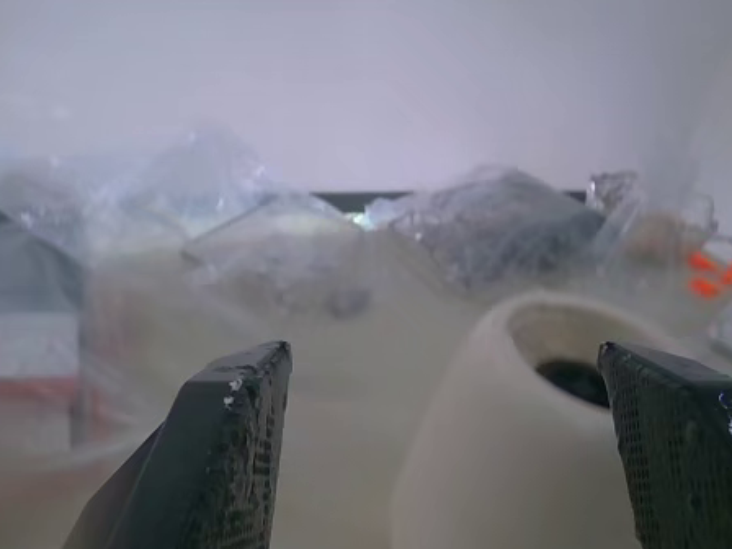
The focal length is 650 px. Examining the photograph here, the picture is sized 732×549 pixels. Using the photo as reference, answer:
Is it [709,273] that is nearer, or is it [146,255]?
[146,255]

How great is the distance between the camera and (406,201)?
0.698m

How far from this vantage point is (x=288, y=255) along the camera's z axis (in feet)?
1.788

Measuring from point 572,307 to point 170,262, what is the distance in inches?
11.78

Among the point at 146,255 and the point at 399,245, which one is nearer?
the point at 146,255

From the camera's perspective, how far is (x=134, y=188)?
526 millimetres

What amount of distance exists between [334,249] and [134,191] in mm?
168

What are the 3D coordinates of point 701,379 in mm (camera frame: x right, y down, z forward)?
(41, 13, 76)

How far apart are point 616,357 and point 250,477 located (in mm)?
60

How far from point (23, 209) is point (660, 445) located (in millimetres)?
474

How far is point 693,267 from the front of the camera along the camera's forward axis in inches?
29.10

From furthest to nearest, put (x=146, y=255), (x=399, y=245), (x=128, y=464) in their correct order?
(x=399, y=245) > (x=146, y=255) > (x=128, y=464)

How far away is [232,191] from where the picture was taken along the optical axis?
573mm

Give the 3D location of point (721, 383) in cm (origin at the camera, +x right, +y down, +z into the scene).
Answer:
(4.3, 1.3, 7.5)

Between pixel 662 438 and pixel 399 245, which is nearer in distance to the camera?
pixel 662 438

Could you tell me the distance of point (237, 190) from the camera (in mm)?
577

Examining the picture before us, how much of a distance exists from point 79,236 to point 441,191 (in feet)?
1.294

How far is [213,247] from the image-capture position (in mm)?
513

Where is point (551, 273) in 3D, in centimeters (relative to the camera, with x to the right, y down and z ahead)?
(19.2, 0.0, 66.4)

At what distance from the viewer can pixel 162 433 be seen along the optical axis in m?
0.069

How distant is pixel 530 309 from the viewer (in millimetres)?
304

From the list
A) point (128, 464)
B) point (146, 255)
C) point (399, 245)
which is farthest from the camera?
point (399, 245)

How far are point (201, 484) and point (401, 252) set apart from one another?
0.588 metres
